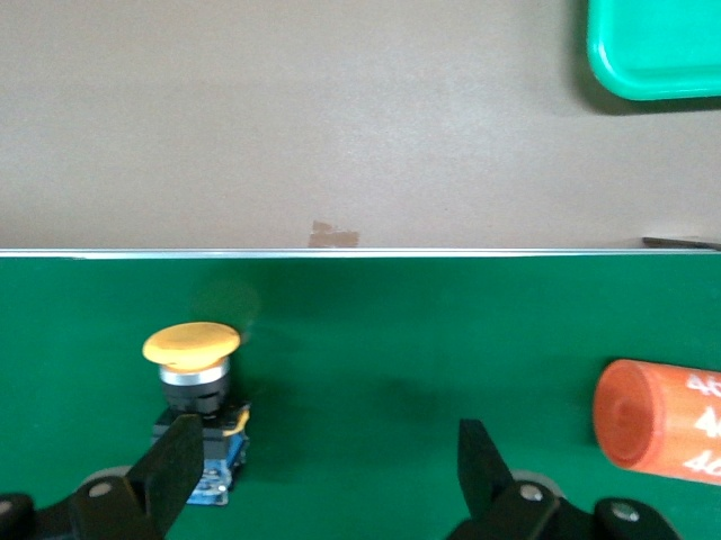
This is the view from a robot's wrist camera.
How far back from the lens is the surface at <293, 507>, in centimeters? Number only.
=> 21.7
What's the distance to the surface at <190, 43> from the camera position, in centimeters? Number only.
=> 25.5
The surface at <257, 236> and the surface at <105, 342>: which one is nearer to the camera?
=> surface at <105, 342>
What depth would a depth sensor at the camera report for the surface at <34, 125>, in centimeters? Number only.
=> 26.5
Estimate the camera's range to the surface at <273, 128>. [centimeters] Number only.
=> 26.1
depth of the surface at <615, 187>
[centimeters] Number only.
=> 25.8
